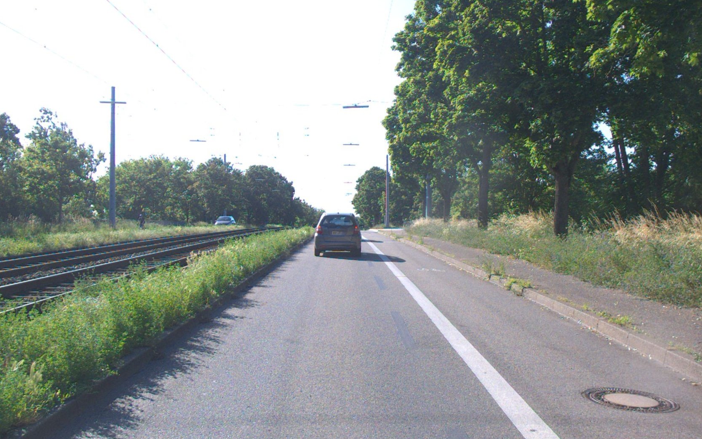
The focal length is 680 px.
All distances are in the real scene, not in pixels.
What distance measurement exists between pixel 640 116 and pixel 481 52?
4.85 meters

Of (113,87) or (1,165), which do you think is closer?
(1,165)

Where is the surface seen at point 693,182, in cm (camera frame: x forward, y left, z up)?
(2088, -1058, 110)

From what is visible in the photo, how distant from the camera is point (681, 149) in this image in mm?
21298

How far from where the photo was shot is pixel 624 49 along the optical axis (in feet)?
36.3

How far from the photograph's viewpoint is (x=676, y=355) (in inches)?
287

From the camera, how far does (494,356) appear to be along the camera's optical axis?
23.9 ft

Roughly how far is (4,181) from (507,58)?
40695 millimetres

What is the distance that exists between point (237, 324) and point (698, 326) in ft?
19.5

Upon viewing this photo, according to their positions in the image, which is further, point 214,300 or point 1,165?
point 1,165

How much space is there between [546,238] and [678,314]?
1204 centimetres

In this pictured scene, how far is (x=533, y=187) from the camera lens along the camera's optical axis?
45.2 m

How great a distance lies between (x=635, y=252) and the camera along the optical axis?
1379 cm

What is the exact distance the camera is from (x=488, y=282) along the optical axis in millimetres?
15471

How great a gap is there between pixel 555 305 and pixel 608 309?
6.28 ft

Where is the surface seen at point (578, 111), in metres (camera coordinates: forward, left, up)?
(17.14, -5.78, 2.61)

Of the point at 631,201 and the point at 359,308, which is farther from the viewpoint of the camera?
the point at 631,201

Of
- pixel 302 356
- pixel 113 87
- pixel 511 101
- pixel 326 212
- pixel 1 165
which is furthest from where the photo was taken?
pixel 113 87

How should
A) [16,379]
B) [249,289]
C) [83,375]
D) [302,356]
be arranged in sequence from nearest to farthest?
[16,379] → [83,375] → [302,356] → [249,289]

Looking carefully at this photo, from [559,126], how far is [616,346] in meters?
10.2

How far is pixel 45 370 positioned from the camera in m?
4.76

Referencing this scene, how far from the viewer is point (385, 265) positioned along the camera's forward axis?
19.5m

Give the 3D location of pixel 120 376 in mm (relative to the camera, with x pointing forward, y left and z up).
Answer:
(6006, 2007, -1298)
